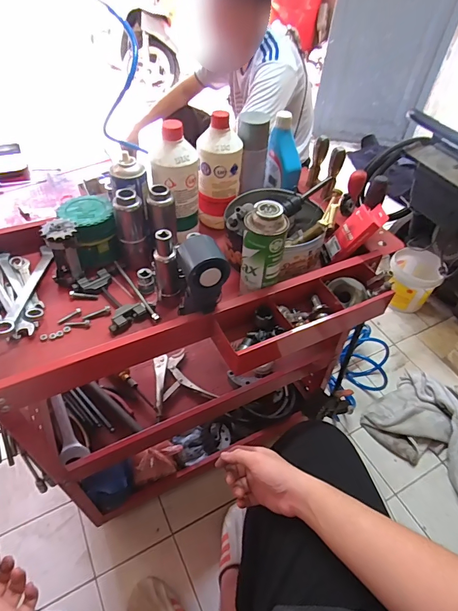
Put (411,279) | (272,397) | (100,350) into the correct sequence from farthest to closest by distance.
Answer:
(411,279) > (272,397) > (100,350)

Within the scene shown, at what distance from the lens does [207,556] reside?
3.244 feet

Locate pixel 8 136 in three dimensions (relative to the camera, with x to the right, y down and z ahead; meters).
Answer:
(-1.297, -0.994, 2.218)

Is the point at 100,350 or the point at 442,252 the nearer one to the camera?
the point at 100,350

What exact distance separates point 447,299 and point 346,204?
1177mm

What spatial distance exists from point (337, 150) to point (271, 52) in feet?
2.37

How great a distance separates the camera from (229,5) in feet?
4.29

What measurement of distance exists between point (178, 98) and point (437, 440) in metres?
1.65

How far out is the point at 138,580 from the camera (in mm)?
934

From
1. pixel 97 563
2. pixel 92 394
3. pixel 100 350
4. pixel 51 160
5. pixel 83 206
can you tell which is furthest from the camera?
pixel 51 160

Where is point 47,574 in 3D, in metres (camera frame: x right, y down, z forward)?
(-0.454, 0.675, 0.948)

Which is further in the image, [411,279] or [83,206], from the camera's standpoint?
[411,279]

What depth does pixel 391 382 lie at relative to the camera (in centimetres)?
137.1

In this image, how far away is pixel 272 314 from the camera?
0.61 meters

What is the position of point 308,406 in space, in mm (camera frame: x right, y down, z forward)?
(238, 303, 1133)

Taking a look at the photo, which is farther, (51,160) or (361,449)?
(51,160)

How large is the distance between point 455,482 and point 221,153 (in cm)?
114.6

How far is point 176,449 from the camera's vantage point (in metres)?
1.02

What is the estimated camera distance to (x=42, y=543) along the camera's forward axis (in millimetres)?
986

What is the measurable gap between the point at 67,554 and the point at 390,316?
1.41 metres

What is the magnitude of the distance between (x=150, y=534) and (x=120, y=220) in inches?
32.64

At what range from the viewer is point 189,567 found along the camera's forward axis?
0.96 m

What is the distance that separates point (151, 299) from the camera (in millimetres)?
669
